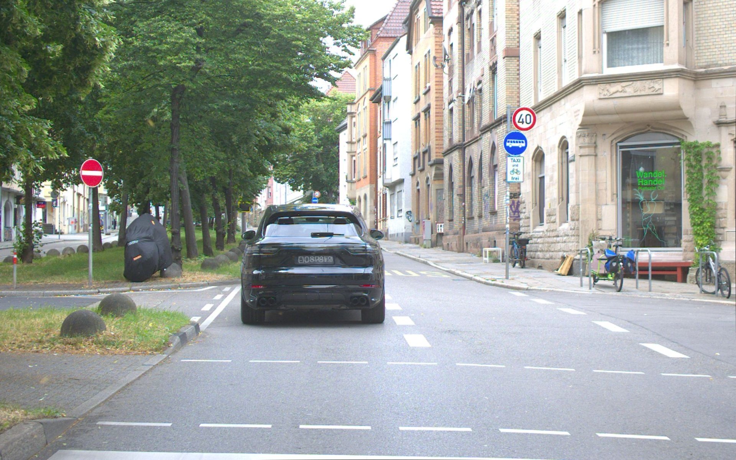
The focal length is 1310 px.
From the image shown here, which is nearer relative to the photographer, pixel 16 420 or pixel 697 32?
pixel 16 420

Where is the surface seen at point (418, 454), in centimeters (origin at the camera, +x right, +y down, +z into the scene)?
(33, 145, 839)

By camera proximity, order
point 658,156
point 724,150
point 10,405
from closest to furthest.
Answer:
point 10,405
point 724,150
point 658,156

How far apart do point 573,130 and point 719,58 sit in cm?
511

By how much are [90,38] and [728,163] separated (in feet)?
69.1

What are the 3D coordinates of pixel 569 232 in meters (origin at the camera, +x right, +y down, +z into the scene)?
(5.55, 0.21, 35.66)

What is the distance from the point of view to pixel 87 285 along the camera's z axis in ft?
91.5

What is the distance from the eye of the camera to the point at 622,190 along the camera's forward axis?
3299cm

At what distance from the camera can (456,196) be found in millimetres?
61057

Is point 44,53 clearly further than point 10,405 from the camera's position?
Yes

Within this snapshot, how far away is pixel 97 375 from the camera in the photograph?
38.9ft

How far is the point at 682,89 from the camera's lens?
1221 inches

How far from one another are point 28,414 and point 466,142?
163ft

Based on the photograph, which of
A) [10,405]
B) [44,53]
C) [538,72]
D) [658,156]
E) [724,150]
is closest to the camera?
[10,405]

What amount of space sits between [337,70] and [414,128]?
4922 cm

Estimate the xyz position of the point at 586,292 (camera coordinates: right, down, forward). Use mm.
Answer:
(4664, 1412, 27750)

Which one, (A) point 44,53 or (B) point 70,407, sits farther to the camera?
(A) point 44,53

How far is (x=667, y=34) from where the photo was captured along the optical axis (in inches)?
1259

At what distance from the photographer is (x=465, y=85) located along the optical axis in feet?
191

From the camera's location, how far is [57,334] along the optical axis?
14401 mm

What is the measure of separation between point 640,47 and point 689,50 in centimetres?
184

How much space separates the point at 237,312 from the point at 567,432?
1149 cm

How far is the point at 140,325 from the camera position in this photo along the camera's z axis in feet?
48.3
